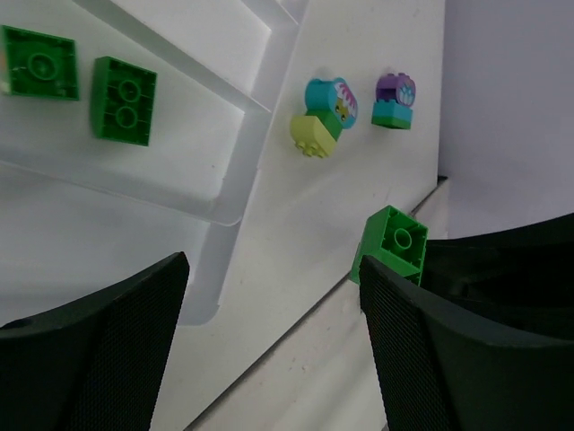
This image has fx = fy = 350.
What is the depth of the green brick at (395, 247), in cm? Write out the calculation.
True span ≈ 3.9 cm
Edge pixels: (361, 242), (424, 252)
Apparent span = √((424 - 361)² + (252 - 242)²) = 64 px
Distance = focal length × true span / apparent span = 350 × 3.9 / 64 = 21.3 cm
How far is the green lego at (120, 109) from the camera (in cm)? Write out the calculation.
True span ≈ 4.7 cm
Edge pixels: (117, 140), (126, 63)
Apparent span = √((126 - 117)² + (140 - 63)²) = 78 px
Distance = focal length × true span / apparent span = 350 × 4.7 / 78 = 21.1 cm
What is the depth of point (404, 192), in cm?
63.1
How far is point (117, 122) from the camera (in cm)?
21.5
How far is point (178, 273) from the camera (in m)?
0.142
